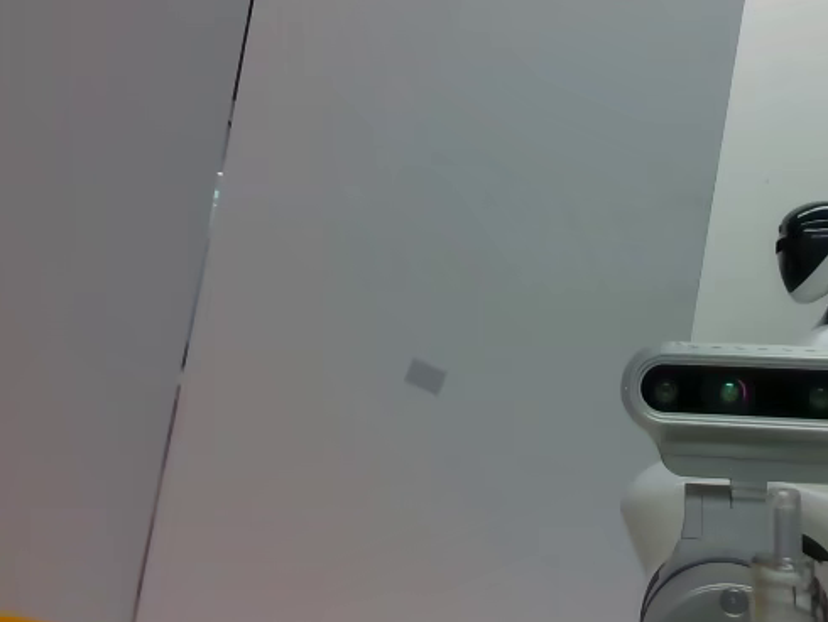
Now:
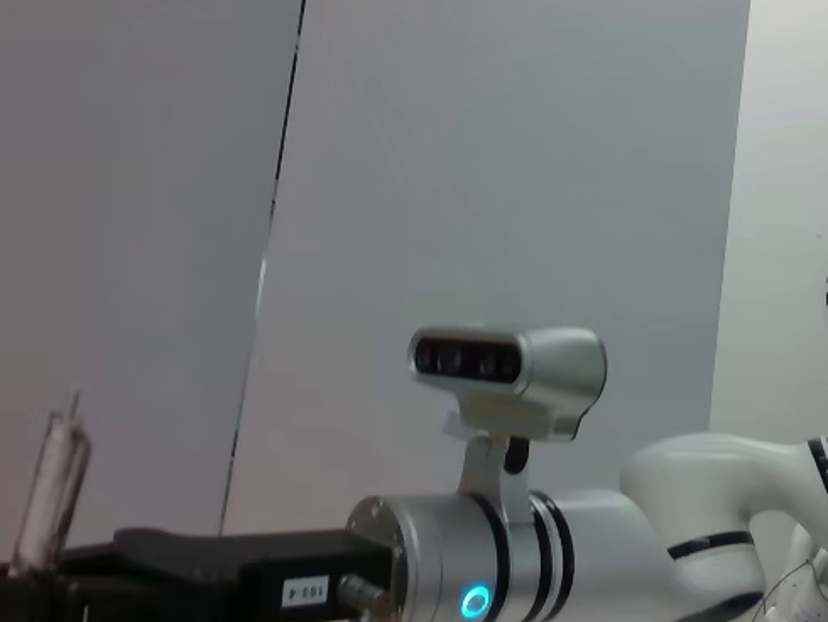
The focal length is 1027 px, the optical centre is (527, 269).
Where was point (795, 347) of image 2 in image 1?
[737, 292]
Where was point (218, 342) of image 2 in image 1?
[166, 290]
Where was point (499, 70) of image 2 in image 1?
[478, 6]
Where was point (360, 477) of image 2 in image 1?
[317, 437]
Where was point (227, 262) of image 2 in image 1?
[177, 204]
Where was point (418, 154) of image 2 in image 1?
[388, 94]
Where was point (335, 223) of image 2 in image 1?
[295, 165]
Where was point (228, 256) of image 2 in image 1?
[179, 197]
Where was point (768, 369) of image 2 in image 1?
[709, 313]
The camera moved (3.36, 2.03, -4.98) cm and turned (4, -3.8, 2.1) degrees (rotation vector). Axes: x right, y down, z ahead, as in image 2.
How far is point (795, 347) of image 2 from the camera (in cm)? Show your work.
In image 1: (737, 292)
Lens distortion: small
With the camera's turn undone = (737, 292) rotated by (-4, 3.8, -2.1) degrees = (812, 356)
Disparity in x = 812 - 795 = 17 px
Pixels from centre = 812 - 527 = 285 px
Depth = (focal length * move right - pixels from centre * move ahead) / disparity = (1027 * 3.36 - 285 * (-4.98)) / 17 = (3450.72 - (-1419.3)) / 17 = 4870.02 / 17 = 286.5 cm
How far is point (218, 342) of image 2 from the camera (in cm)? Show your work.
In image 1: (166, 290)
Lens distortion: small
With the camera's turn undone = (166, 290) rotated by (-4, 3.8, -2.1) degrees = (242, 373)
Disparity in y = 373 - 342 = 31 px
Pixels from centre = 373 - 269 = 104 px
Depth = (focal length * move down - pixels from centre * move ahead) / disparity = (1027 * 2.03 - 104 * (-4.98)) / 31 = (2084.81 - (-517.92)) / 31 = 2602.73 / 31 = 84.0 cm
